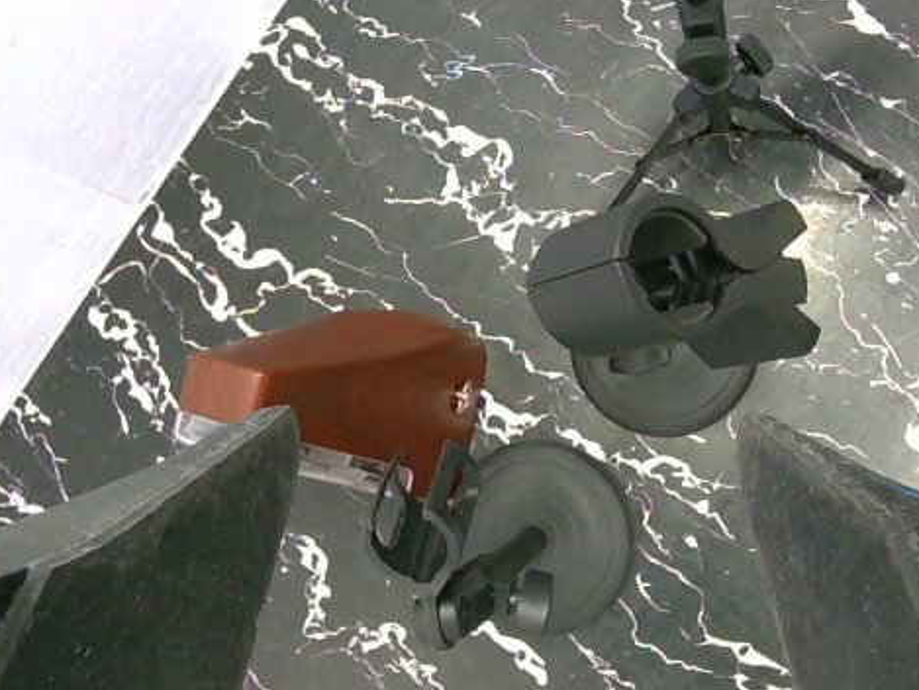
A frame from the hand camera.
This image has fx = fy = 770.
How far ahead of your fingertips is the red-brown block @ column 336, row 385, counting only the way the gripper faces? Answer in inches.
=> 5 in.
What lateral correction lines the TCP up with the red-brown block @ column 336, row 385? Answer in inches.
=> 3 in to the left.
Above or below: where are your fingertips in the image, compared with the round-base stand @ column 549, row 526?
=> Above.
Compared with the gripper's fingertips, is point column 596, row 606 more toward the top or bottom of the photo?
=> Bottom.
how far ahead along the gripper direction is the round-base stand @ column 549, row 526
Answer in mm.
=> 122 mm.
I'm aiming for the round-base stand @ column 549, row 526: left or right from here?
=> Right.
